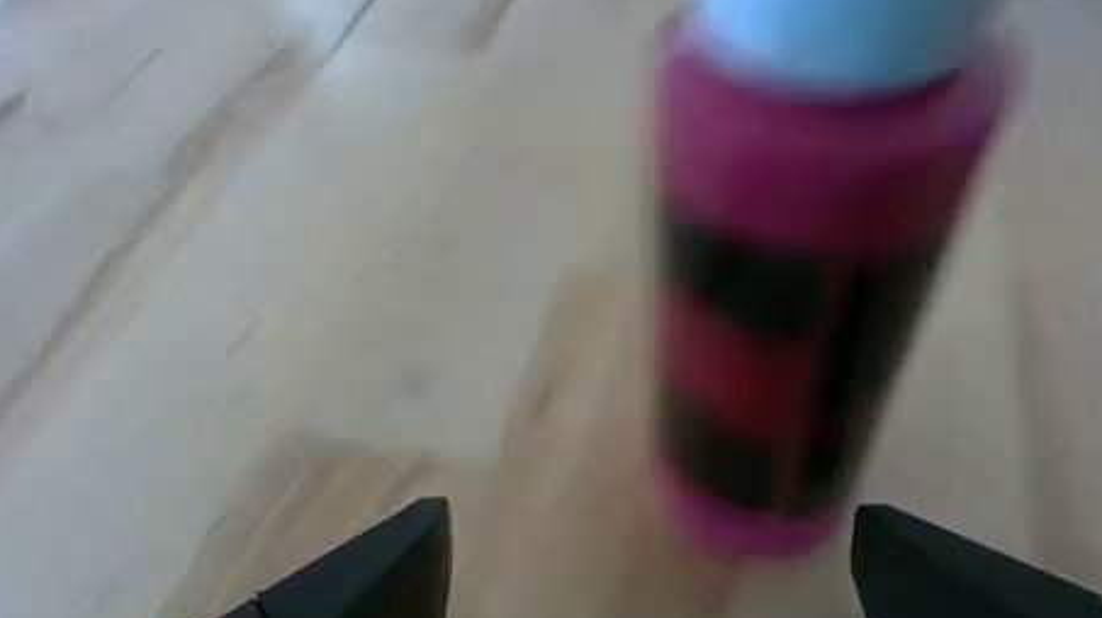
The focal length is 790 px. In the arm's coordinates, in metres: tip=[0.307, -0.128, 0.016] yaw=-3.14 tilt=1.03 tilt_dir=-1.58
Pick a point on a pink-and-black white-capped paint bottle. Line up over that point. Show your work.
Pink-and-black white-capped paint bottle: pixel (833, 64)
Where the gripper would land: (647, 583)
Offset right in the image ~ 0.010 m
Offset up in the image ~ 0.010 m
Image right, in the arm's axes = (cos(yaw), sin(yaw)) = (cos(-3.14), sin(-3.14)) = (-1.000, -0.002)
Image up, in the arm's axes = (-sin(yaw), cos(yaw)) = (0.002, -1.000)
Move = offset right * image right + offset up * image up = 0.010 * (-1.000, -0.002) + 0.010 * (0.002, -1.000) = (-0.010, -0.010) m
Target = tip + move = (0.307, -0.128) + (-0.010, -0.010) = (0.297, -0.138) m
Length of the move = sqrt((-0.010)**2 + (-0.010)**2) = 0.014 m
Lined up before the move (within 0.02 m)? 0.014 < 0.02, so yes
